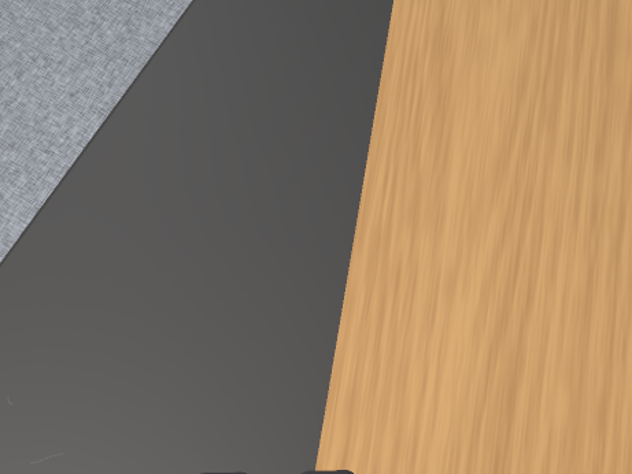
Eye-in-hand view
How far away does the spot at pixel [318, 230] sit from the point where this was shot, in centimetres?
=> 21 centimetres
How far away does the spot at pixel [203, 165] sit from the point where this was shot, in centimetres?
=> 21 centimetres
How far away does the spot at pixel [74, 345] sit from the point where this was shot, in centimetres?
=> 20 centimetres
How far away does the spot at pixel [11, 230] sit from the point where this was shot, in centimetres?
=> 110 centimetres
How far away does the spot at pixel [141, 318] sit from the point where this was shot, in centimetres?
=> 20 centimetres
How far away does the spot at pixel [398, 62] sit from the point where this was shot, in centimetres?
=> 22 centimetres
